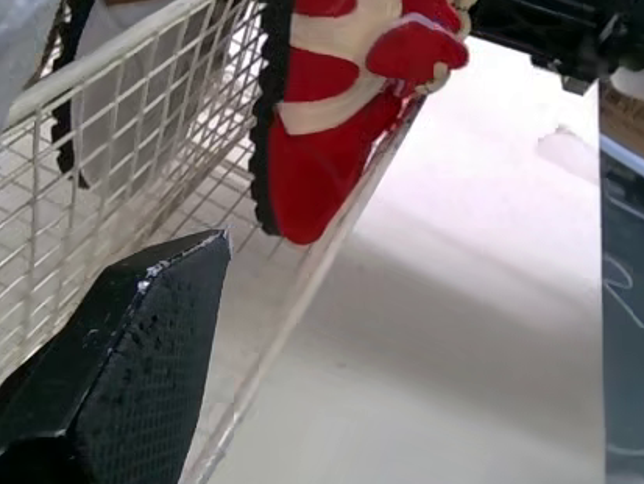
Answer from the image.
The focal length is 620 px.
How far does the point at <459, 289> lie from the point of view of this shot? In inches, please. 12.9 in.
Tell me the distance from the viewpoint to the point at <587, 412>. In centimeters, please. 30.2 cm.
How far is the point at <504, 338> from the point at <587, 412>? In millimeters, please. 55 mm.
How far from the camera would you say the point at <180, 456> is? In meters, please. 0.084 m.
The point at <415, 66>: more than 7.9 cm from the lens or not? Yes.
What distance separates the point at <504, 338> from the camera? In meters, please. 0.316 m.
